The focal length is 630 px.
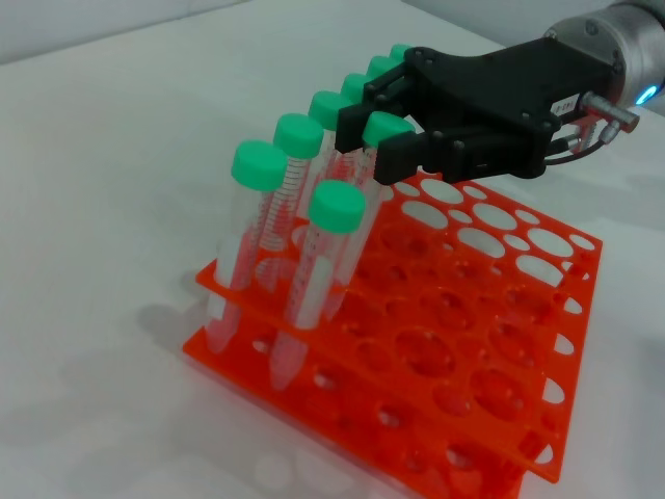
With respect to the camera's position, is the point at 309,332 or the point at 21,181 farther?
the point at 21,181

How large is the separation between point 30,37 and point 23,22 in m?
0.016

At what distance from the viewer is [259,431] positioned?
0.930 feet

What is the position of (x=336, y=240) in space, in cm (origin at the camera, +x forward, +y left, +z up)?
(24.6, -0.4, 0.5)

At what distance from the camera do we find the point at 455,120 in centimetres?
27.5

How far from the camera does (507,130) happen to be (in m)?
0.263

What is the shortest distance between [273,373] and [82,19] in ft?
1.258

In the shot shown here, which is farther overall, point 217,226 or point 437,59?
point 217,226

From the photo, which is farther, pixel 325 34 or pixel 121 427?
pixel 325 34

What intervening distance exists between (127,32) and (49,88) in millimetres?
136

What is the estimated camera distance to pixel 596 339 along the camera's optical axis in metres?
0.409

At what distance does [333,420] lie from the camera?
289 millimetres

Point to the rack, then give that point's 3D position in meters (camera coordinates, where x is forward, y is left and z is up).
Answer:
[468, 344], at (0.301, -0.068, -0.044)

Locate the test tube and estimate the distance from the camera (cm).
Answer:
(387, 129), 26.8 cm

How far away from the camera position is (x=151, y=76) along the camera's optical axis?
518 mm

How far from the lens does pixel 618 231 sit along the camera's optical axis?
0.539 m

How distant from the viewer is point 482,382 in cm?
29.3

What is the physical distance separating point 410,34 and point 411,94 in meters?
0.551

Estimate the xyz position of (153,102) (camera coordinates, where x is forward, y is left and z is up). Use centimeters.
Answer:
(48.5, 13.1, 11.4)
